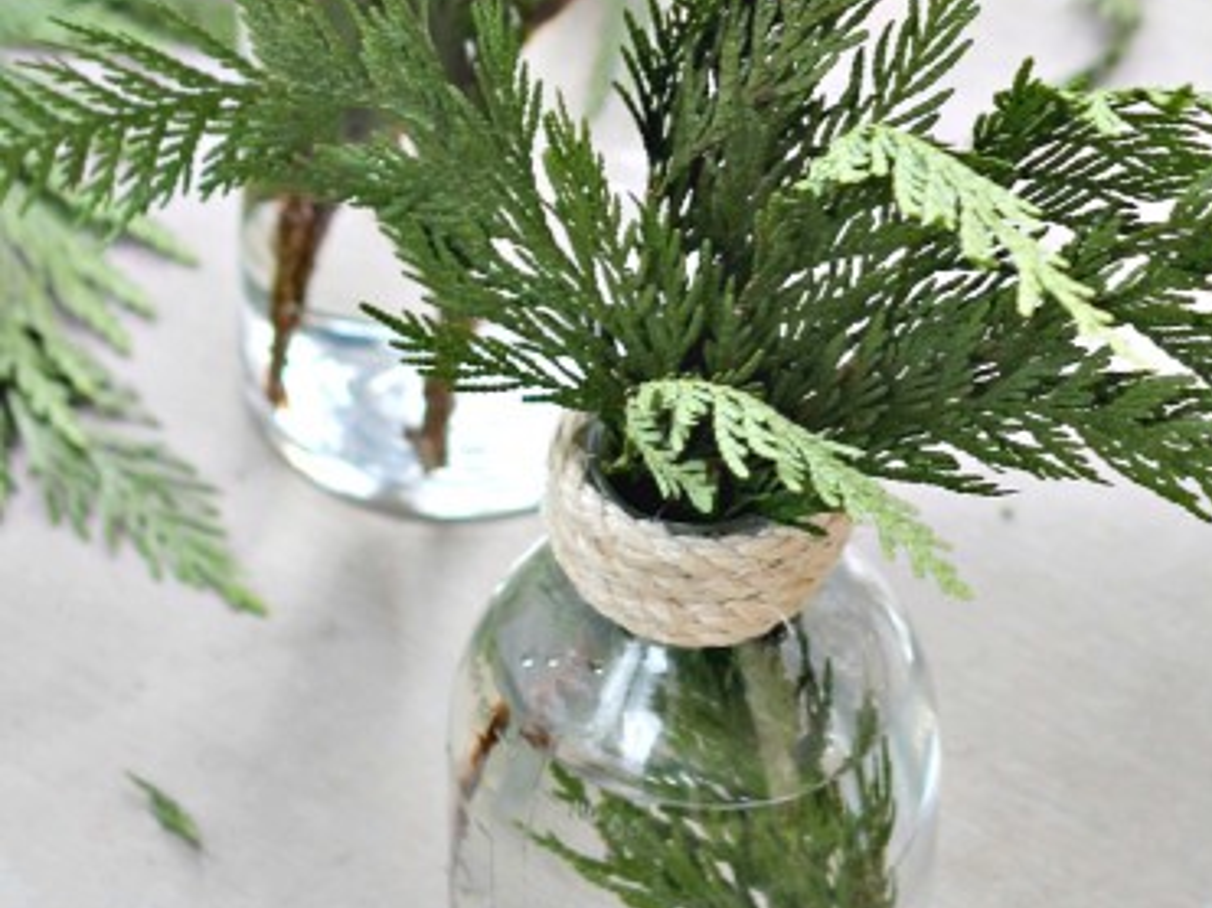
> Guess the length of the rope wrapped around jar neck seen at [681, 560]. Report lengths in centimetres. Just the number.
4.6
> What's the as-the-crow-flies distance from the rope wrapped around jar neck seen at [681, 560] to the twine-wrapped vase seen at [694, 844]? Report lengths in centimetres. Just the number.
5.6
